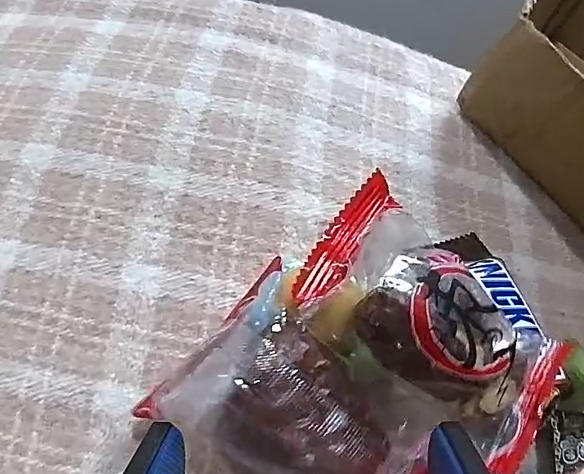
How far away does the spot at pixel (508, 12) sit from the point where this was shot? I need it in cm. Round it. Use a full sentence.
The spot at pixel (508, 12) has a depth from the camera of 60 cm.
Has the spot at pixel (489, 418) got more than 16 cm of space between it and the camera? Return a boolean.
False
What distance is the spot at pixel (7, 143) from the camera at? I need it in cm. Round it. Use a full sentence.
The camera sees the spot at pixel (7, 143) at a depth of 16 cm.
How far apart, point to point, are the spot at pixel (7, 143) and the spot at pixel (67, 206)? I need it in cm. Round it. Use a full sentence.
The spot at pixel (7, 143) and the spot at pixel (67, 206) sit about 4 cm from each other.
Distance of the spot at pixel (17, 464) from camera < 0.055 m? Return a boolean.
False
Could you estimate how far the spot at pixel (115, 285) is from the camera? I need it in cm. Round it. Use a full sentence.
The range from the camera to the spot at pixel (115, 285) is 15 cm.
